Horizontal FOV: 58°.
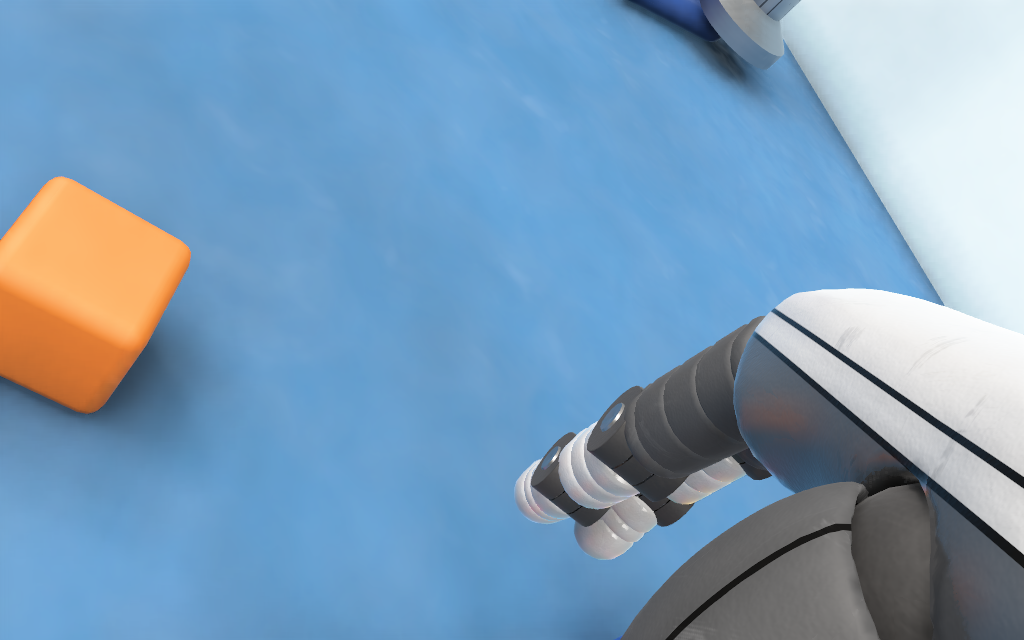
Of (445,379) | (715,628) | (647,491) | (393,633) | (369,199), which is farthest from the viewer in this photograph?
(369,199)

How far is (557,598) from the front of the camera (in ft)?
1.02

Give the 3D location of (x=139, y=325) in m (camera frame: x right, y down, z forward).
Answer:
(-0.090, 0.001, 0.222)

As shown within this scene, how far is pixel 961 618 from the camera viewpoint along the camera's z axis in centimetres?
6.8

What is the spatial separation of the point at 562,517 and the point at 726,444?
0.06 meters

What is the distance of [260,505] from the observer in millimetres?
262

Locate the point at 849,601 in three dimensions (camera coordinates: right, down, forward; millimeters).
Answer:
(28, 24, 77)

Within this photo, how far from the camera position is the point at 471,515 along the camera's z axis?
0.31 metres

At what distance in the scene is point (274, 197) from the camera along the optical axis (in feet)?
1.10

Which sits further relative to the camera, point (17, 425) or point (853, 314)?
point (17, 425)

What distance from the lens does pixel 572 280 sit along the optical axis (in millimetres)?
428

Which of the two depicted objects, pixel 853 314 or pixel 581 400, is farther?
pixel 581 400

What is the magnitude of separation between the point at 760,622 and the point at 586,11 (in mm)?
594

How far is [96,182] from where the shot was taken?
0.947 ft

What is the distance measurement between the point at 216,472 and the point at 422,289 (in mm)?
123

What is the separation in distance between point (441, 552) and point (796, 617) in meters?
0.22

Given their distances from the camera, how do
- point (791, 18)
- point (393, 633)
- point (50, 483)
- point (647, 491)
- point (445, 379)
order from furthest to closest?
point (791, 18) > point (445, 379) > point (393, 633) > point (50, 483) > point (647, 491)

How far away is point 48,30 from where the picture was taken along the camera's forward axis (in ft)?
1.02

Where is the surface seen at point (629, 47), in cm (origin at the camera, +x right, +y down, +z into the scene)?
(8.1, -18.9, 63.6)

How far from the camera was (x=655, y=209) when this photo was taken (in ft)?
1.71

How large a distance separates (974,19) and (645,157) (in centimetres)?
40.2

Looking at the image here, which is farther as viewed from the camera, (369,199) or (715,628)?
(369,199)

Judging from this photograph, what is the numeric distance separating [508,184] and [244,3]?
141 millimetres
